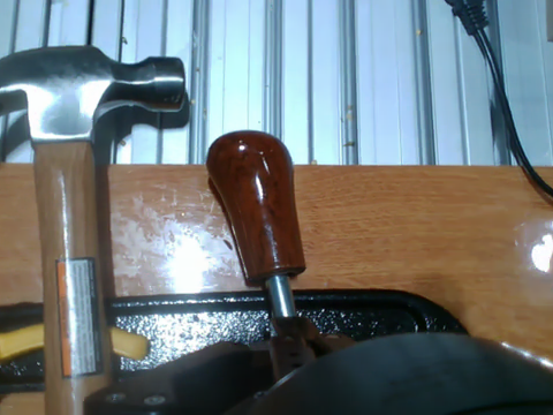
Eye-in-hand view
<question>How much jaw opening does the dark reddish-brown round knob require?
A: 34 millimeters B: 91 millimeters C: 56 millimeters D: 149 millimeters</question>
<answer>A</answer>
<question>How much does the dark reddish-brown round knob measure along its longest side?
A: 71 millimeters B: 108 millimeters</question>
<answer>A</answer>
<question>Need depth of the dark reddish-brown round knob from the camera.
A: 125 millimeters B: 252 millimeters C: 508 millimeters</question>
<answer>B</answer>
